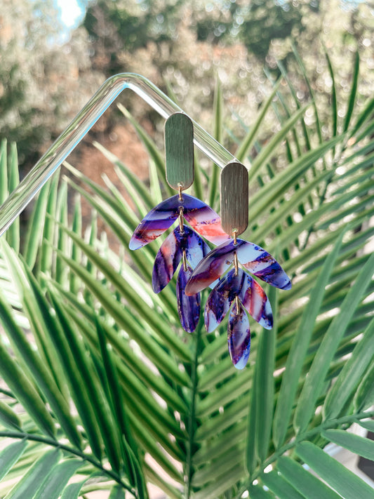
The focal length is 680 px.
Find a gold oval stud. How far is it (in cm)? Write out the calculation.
Location: (234, 198)
Edge pixels: (234, 162), (234, 236)
Span in the image = 236 - 162 = 74 px
Actual span ≈ 2.3 cm
Distance from the camera = focal length * actual span / span in the image = 680 * 2.3 / 74 = 21.1 cm
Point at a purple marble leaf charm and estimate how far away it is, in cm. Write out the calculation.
Location: (245, 257)
Edge pixels: (196, 267), (278, 264)
Span in the image = sqrt((278 - 196)^2 + (267 - 264)^2) = 82 px
Actual span ≈ 2.6 cm
Distance from the camera = focal length * actual span / span in the image = 680 * 2.6 / 82 = 21.6 cm
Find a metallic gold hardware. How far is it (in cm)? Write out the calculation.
Location: (179, 151)
Edge pixels: (178, 112), (178, 189)
Span in the image = 189 - 112 = 77 px
Actual span ≈ 2.5 cm
Distance from the camera = focal length * actual span / span in the image = 680 * 2.5 / 77 = 22.1 cm
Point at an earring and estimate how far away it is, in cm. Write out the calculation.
Location: (179, 212)
Edge pixels: (177, 113), (186, 330)
Span in the image = sqrt((186 - 177)^2 + (330 - 113)^2) = 217 px
Actual span ≈ 7.4 cm
Distance from the camera = focal length * actual span / span in the image = 680 * 7.4 / 217 = 23.2 cm
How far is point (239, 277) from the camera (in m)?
0.218
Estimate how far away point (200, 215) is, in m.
0.228
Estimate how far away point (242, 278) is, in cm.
21.8
